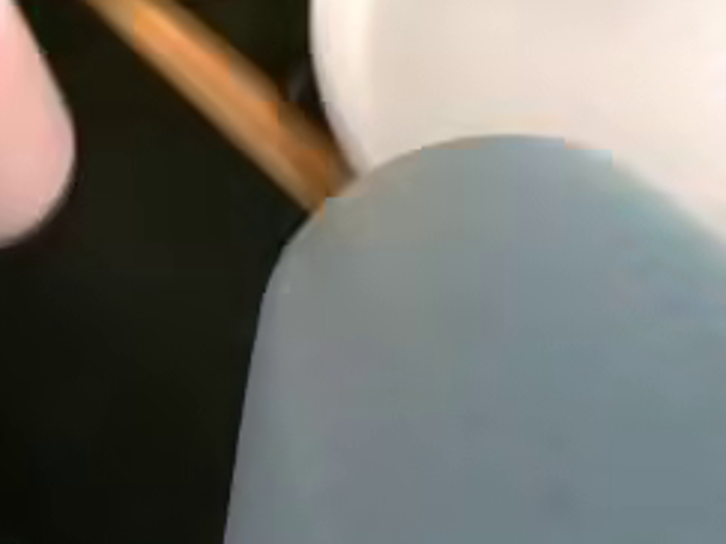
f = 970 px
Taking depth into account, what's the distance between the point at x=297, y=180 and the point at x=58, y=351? approx 0.085 metres
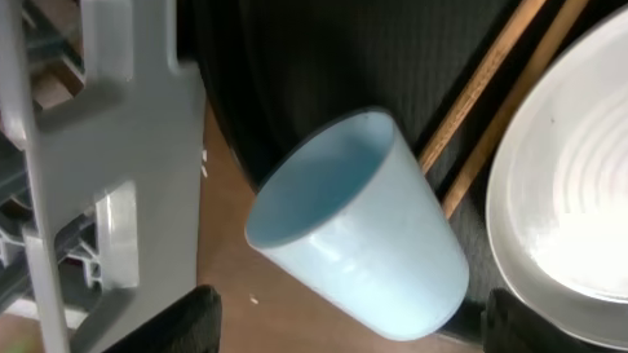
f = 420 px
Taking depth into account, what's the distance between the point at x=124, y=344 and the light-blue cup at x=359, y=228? approx 0.086 metres
